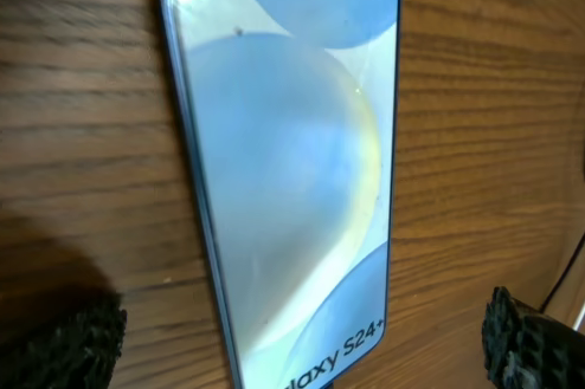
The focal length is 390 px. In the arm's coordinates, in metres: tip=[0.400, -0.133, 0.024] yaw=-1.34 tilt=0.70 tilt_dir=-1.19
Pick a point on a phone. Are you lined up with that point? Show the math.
Phone: at (283, 28)
Spot straight below the gripper: (245, 264)
Offset right in the picture ≈ 0.015 m
Offset up in the picture ≈ 0.066 m
Picture right, in the arm's axes = (cos(yaw), sin(yaw)) = (cos(-1.34), sin(-1.34)) = (0.229, -0.973)
Picture up, in the arm's axes = (-sin(yaw), cos(yaw)) = (0.973, 0.229)
Move = offset right · picture right + offset up · picture up = 0.015 · (0.229, -0.973) + 0.066 · (0.973, 0.229) = (0.068, 0.001) m
Goal = tip + move = (0.400, -0.133) + (0.068, 0.001) = (0.468, -0.132) m
Length of the move = √(0.068² + 0.001²) = 0.068 m
Lined up (within 0.02 m)? 0.068 ≥ 0.02, so no
